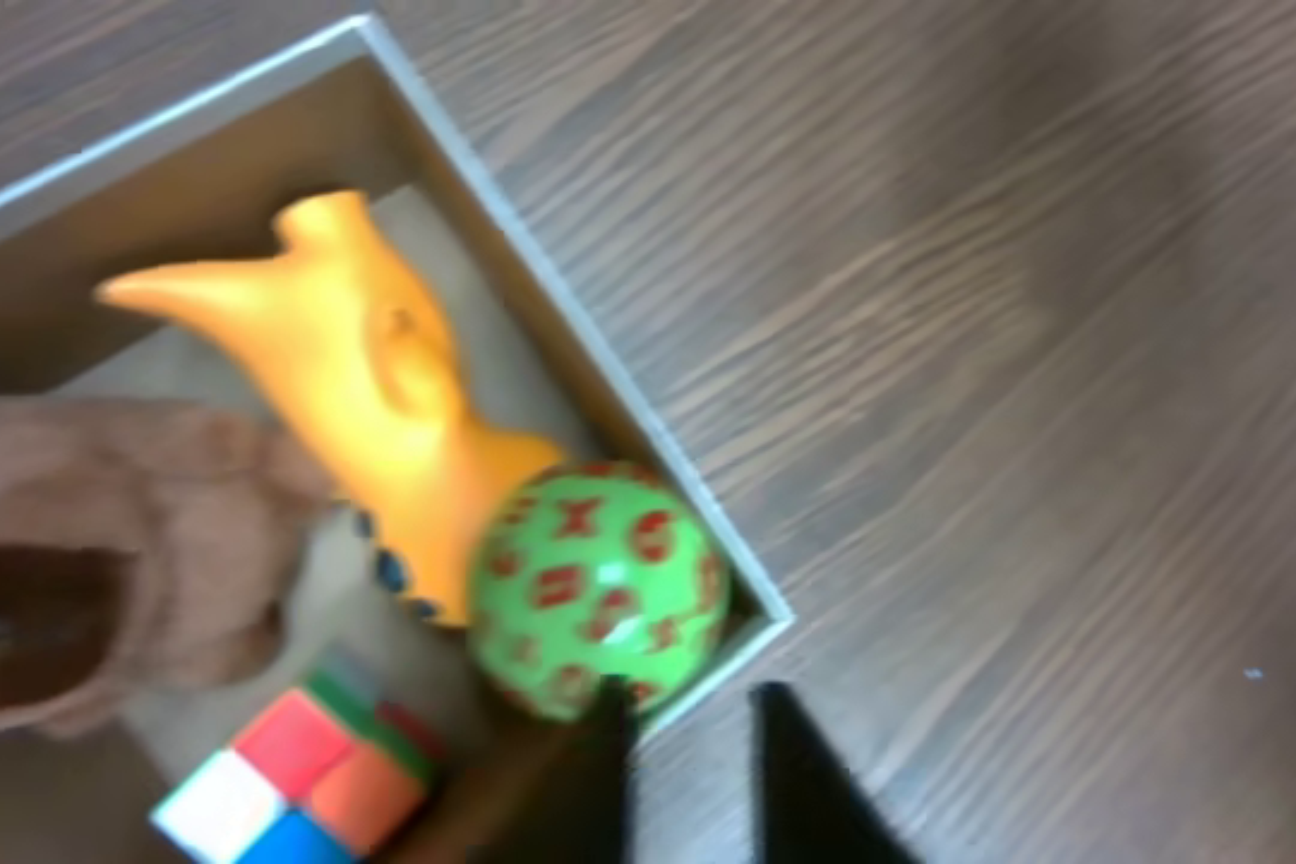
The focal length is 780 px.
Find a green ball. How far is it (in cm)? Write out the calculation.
Position in the image: (596, 574)
Endpoints: (469, 591), (728, 591)
Apparent size = 728 - 469 = 259 px
True size ≈ 6.6 cm
Distance from the camera = focal length * true size / apparent size = 780 * 6.6 / 259 = 19.9 cm
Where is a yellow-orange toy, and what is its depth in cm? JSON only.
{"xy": [320, 313], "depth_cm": 21.3}
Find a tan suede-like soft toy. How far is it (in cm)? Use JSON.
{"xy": [123, 507], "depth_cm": 18.2}
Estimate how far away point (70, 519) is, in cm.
17.1
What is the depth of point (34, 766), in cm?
21.0
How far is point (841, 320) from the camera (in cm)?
31.8
